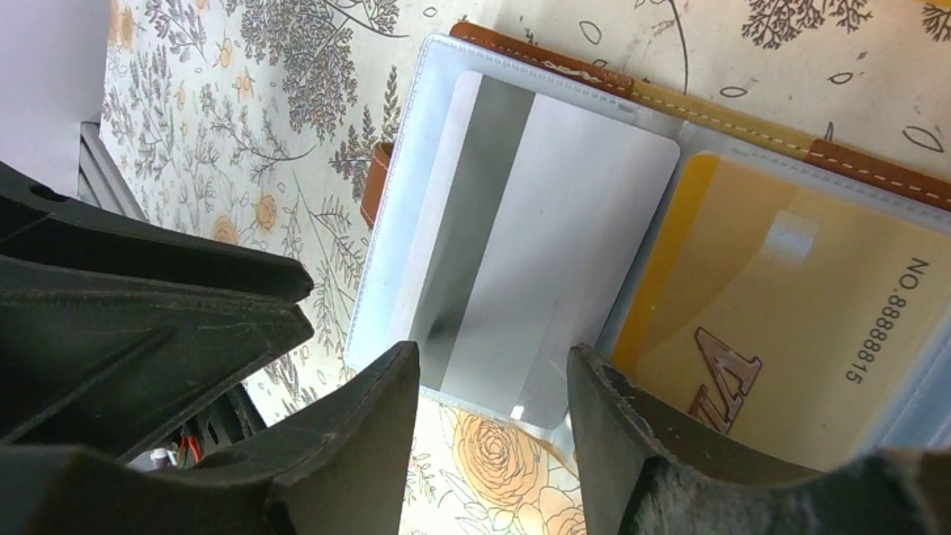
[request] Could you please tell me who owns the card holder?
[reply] I can't tell from the photo who owns it.
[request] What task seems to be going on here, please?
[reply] Handling cards in a clear-pocketed holder.
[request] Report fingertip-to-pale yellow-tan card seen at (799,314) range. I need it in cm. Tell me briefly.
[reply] Looks like 7.3 centimetres.
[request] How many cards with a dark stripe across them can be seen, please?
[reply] There is one card with a dark stripe.
